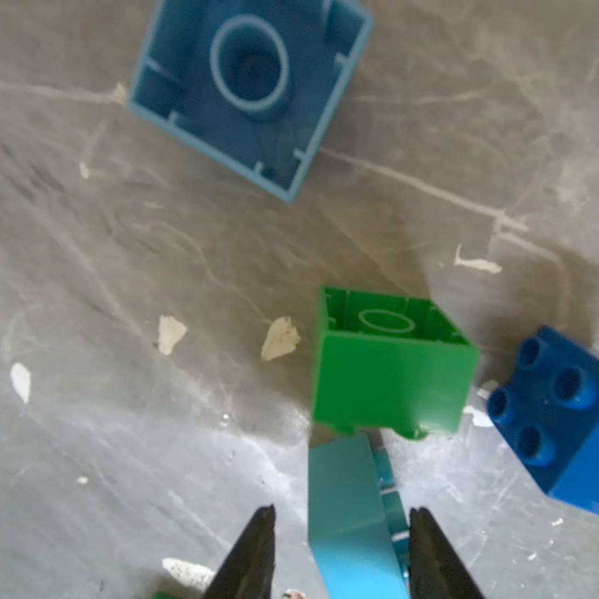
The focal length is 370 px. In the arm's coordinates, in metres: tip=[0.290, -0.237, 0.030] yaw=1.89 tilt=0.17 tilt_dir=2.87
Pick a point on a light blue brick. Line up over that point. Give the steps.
Light blue brick: pixel (354, 538)
Spot straight below the gripper: (336, 529)
Offset right in the picture ≈ 0.003 m
Offset up in the picture ≈ 0.005 m, after correcting for the viewing angle (in raw pixels, the point is below the landing spot)
Picture right, in the arm's axes = (cos(yaw), sin(yaw)) = (cos(1.89), sin(1.89)) = (-0.314, 0.949)
Picture up, in the arm's axes = (-sin(yaw), cos(yaw)) = (-0.949, -0.314)
Move = offset right * picture right + offset up * picture up = 0.003 * (-0.314, 0.949) + 0.005 * (-0.949, -0.314) = (-0.006, 0.001) m
New position = tip + move = (0.290, -0.237) + (-0.006, 0.001) = (0.284, -0.236) m
Distance to move = sqrt((-0.006)^2 + 0.001^2) = 0.006 m
Lined up before moving (within 0.02 m)? 0.006 < 0.02, so yes
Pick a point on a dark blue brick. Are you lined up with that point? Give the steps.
Dark blue brick: pixel (583, 417)
Spot straight below the gripper: (336, 529)
Offset right in the picture ≈ 0.056 m
Offset up in the picture ≈ 0.031 m
Picture right, in the arm's axes = (cos(yaw), sin(yaw)) = (cos(1.89), sin(1.89)) = (-0.314, 0.949)
Picture up, in the arm's axes = (-sin(yaw), cos(yaw)) = (-0.949, -0.314)
Move = offset right * picture right + offset up * picture up = 0.056 * (-0.314, 0.949) + 0.031 * (-0.949, -0.314) = (-0.047, 0.043) m
New position = tip + move = (0.290, -0.237) + (-0.047, 0.043) = (0.243, -0.194) m
Distance to move = sqrt((-0.047)^2 + 0.043^2) = 0.064 m
Lined up (within 0.02 m)? 0.064 >= 0.02, so no
